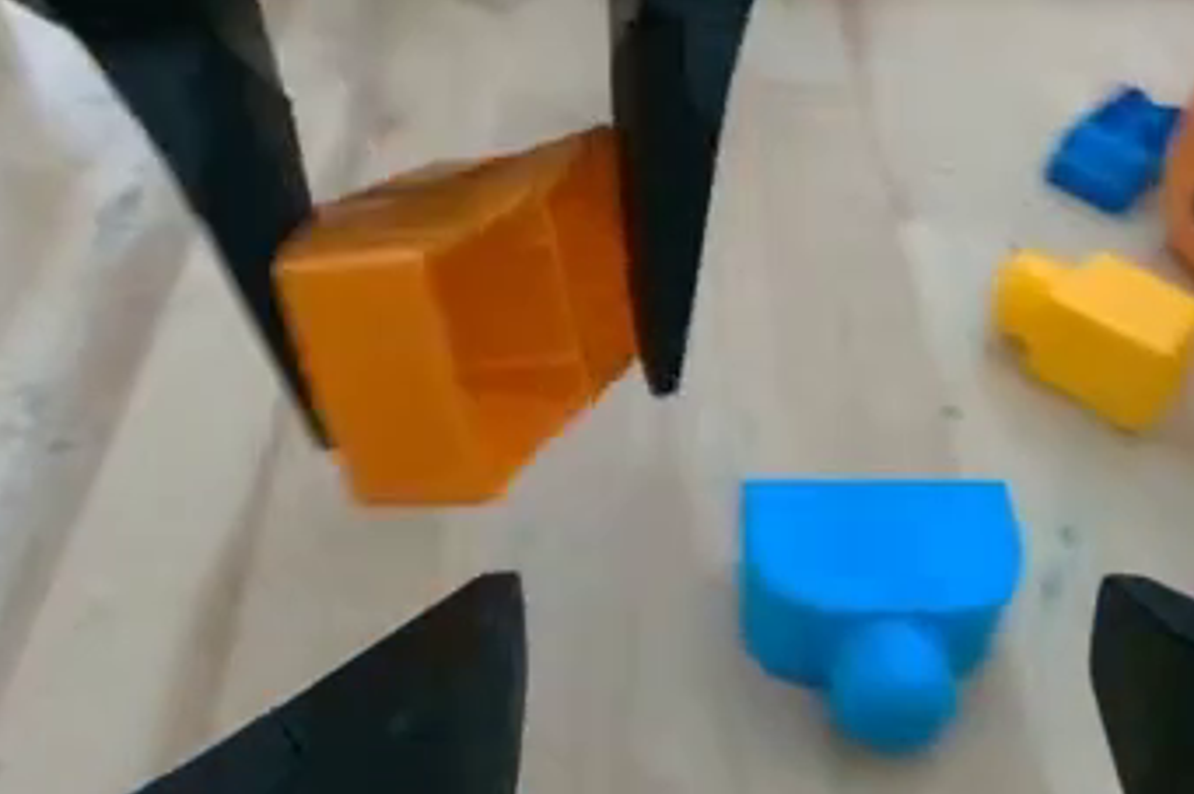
Query: How long is the yellow block at (1104, 323) at its longest point (inches)?
Result: 2.3 inches
Query: From the camera's point of view, is the orange block at (449, 278) or the yellow block at (1104, 323) farther away?
Result: the yellow block
Query: For my lab report, what is the width of the blue block at (880, 557) (inches)?
Result: 2.2 inches
Query: Where along the depth axis is the blue block at (880, 557), counting from the camera (inches)?
Result: 9.8 inches
Query: Wider than 1 inch? I mean the yellow block at (1104, 323).
Result: yes
